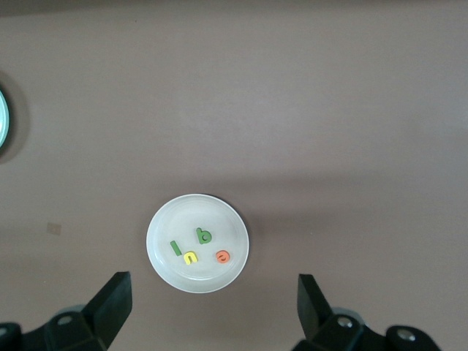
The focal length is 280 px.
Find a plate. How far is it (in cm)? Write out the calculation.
Location: (197, 238)
Edge pixels: (146, 243), (248, 243)
Size in pixels = 248 - 146 = 102 px
True size: about 19.9 cm
Depth = focal length * true size / size in pixels = 280 * 19.9 / 102 = 54.6 cm
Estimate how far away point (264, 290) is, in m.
0.570
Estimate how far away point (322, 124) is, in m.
0.526
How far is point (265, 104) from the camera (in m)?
0.529
